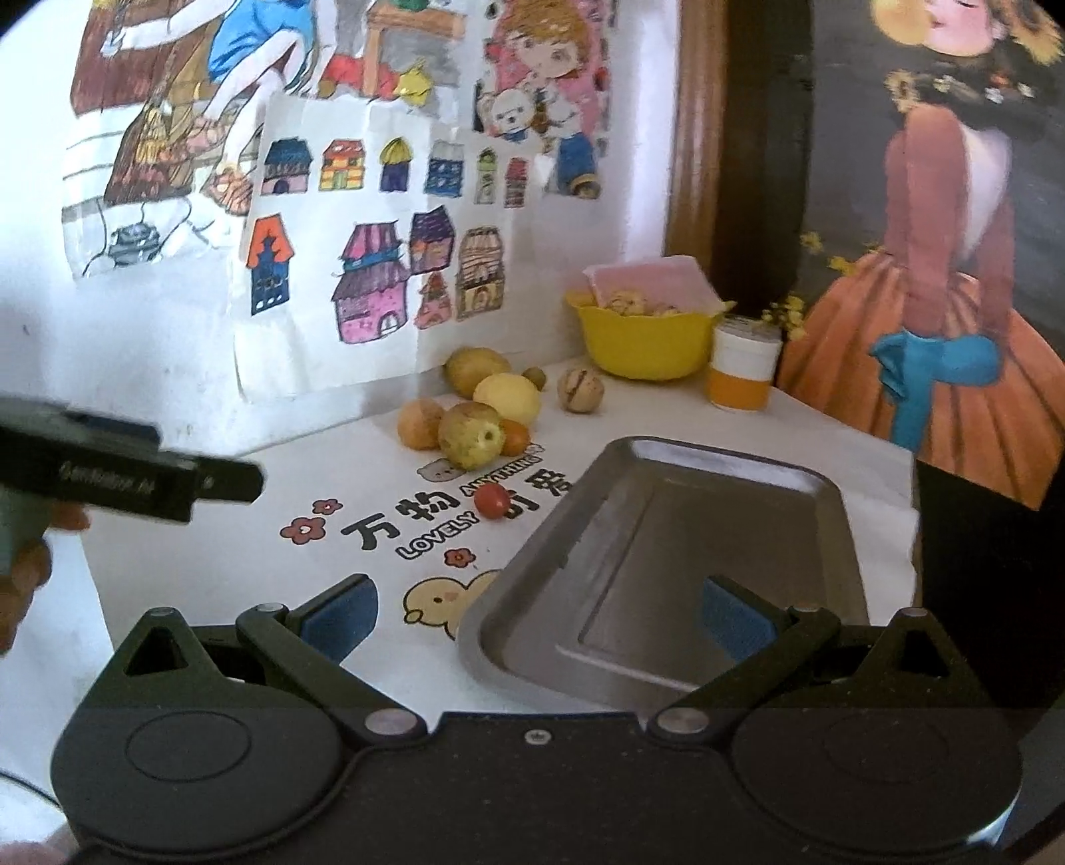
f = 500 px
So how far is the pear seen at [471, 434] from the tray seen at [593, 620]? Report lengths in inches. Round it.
Somewhere around 7 inches.
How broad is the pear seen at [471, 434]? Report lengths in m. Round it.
0.05 meters
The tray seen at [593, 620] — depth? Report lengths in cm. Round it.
Depth: 25 centimeters.
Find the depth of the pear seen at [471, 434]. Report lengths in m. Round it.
Looks like 0.36 meters.
